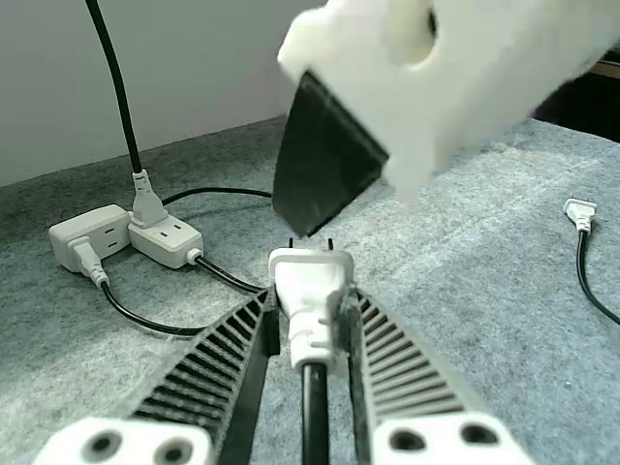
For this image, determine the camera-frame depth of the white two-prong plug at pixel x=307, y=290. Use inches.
4.9
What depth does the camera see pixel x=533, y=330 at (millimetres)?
261
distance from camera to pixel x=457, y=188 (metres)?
0.412
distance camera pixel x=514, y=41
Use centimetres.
6.5
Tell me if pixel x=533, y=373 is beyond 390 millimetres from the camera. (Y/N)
N
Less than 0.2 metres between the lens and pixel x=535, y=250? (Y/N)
N
